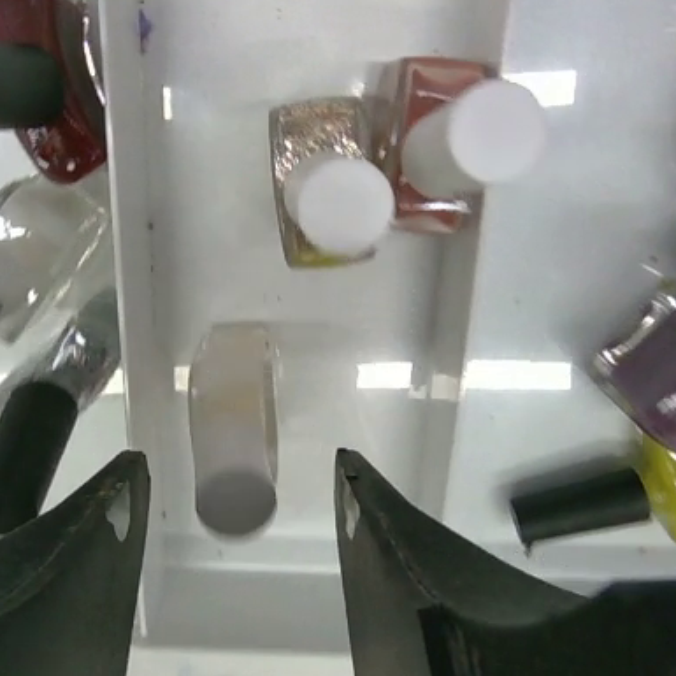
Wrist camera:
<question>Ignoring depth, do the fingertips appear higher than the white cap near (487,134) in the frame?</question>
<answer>Nope</answer>
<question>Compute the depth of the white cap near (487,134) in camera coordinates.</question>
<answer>104 mm</answer>
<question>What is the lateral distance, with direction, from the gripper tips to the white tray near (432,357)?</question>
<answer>Right 52 mm</answer>
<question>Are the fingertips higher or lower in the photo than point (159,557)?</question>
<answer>Higher</answer>
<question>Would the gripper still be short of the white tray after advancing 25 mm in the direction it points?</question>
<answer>Yep</answer>
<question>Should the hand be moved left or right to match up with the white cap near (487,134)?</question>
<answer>Right</answer>
